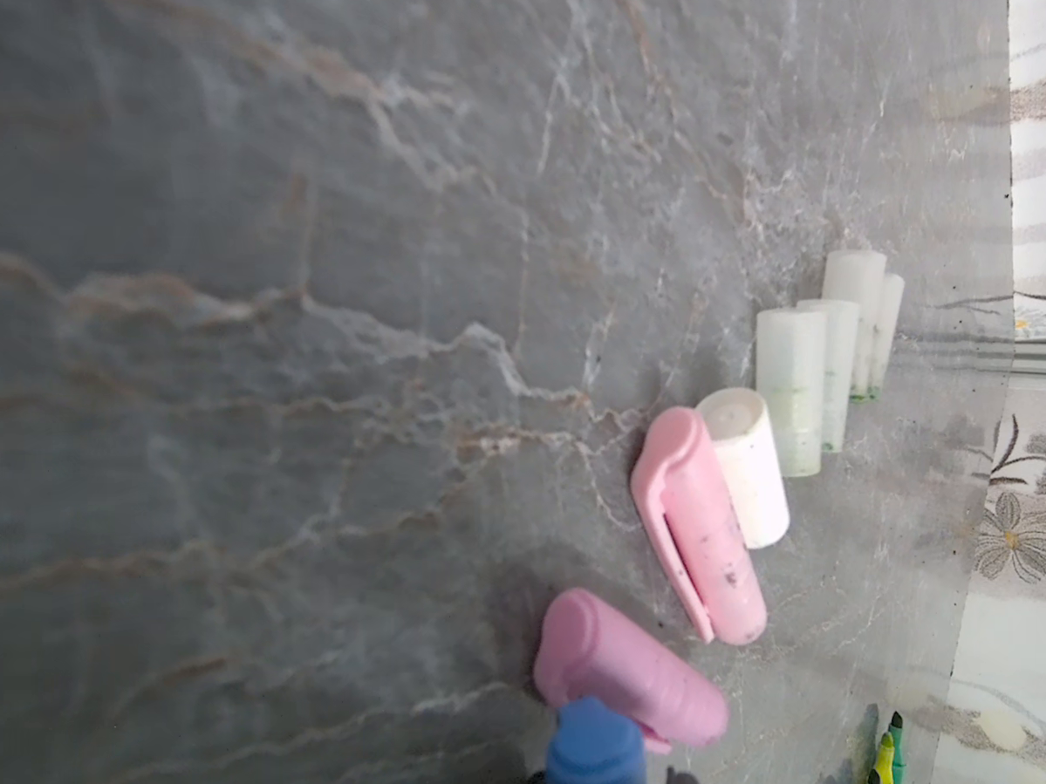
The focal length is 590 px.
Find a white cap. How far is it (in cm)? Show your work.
Pixel: (732, 410)
Endpoints: (724, 389), (779, 539)
Size in pixels = √((779 − 724)² + (539 − 389)²) = 160 px
Real size ≈ 3.3 cm
Distance = focal length × real size ÷ size in pixels = 590 × 3.3 ÷ 160 = 12.2 cm
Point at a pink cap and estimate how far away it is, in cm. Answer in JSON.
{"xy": [680, 489], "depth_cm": 10.1}
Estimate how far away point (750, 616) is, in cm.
12.7
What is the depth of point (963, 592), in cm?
59.4
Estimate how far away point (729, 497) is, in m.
0.112
